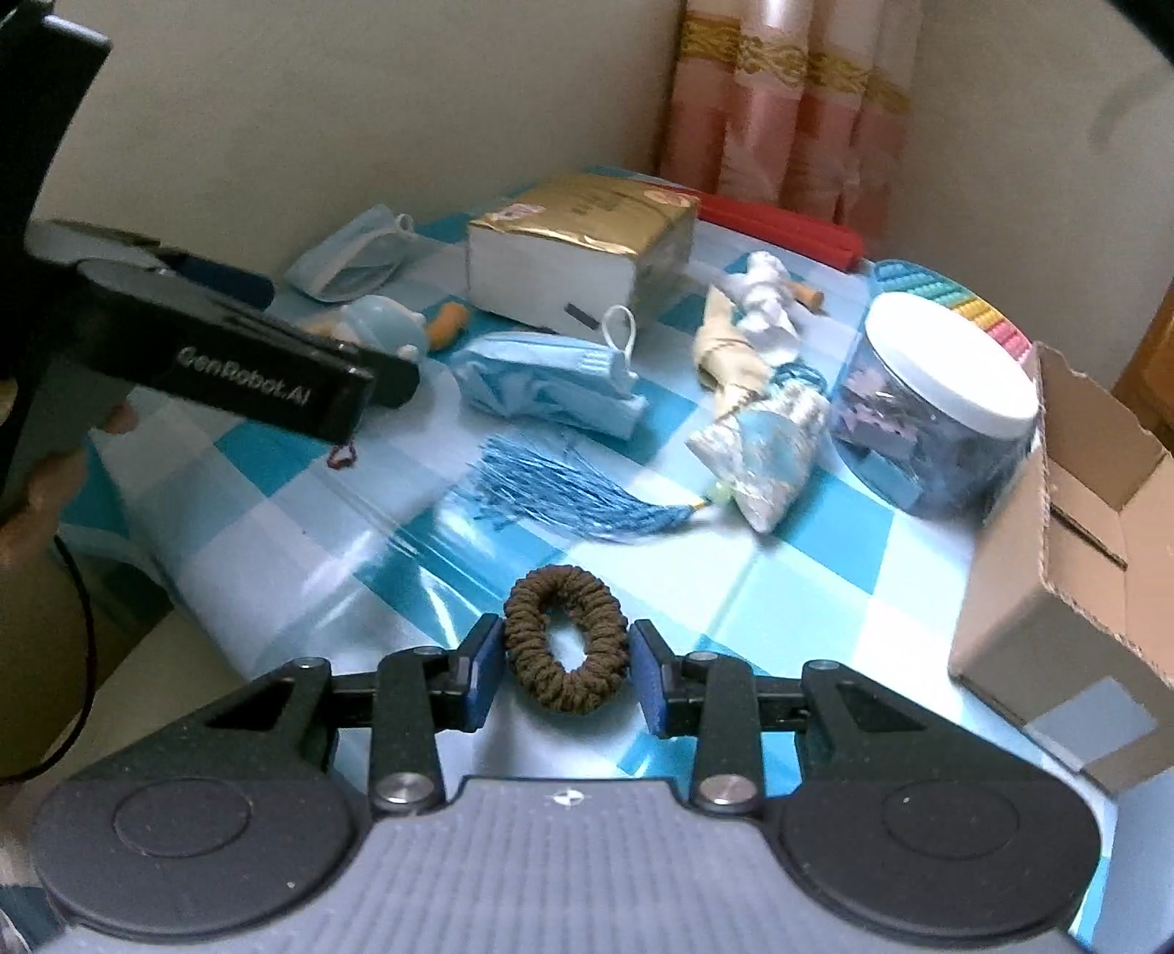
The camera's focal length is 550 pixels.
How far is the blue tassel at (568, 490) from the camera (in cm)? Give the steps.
Physical size ≈ 8.6 cm
Opposite edges: (474, 466), (687, 520)
Size in pixels = √((687 - 474)² + (520 - 466)²) = 220 px
Depth = focal length × physical size / size in pixels = 550 × 8.6 / 220 = 21.5 cm
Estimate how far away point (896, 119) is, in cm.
66.3
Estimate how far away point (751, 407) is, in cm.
22.0
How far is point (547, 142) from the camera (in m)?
0.448
